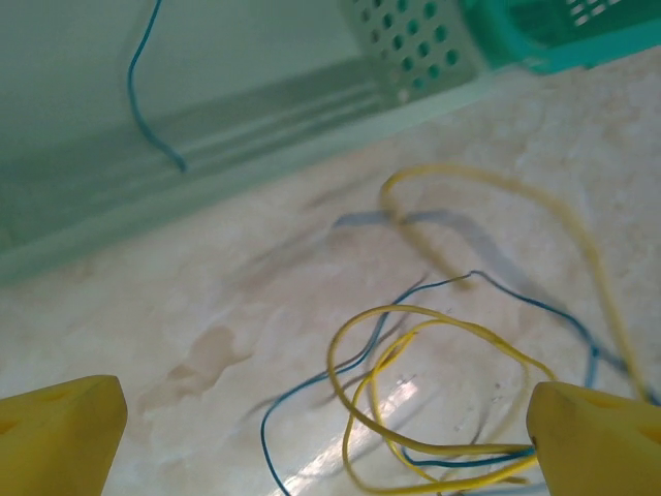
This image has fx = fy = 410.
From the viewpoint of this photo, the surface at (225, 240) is 235 mm away.
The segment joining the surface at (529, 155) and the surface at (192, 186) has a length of 299 mm.
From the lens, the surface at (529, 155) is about 342 mm away.
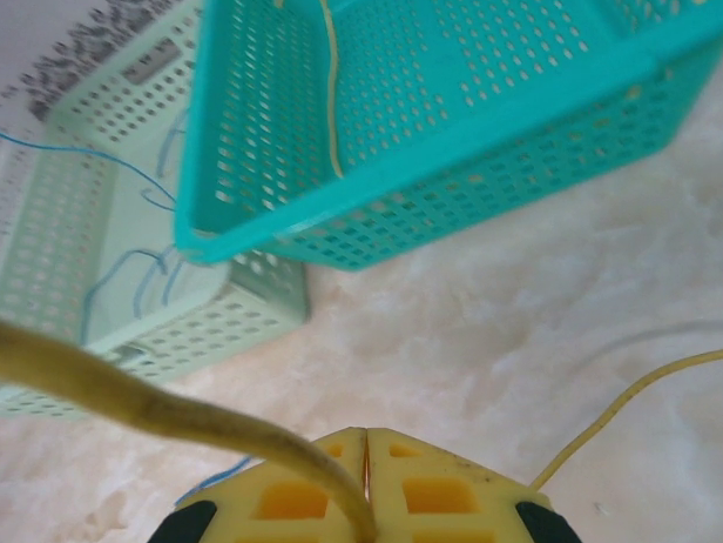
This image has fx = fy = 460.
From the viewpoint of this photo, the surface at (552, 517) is 60 mm away.
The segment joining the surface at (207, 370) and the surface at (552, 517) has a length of 295 mm.
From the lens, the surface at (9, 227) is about 400 mm away.
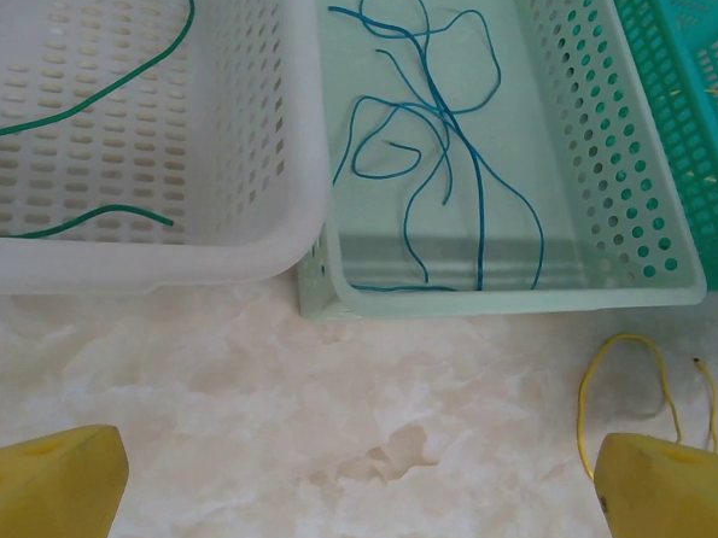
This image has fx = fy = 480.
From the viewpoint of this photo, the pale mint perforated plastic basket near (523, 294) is 235 mm away.
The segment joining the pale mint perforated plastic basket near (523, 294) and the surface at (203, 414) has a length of 172 mm.
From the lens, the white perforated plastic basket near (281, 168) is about 195 mm away.
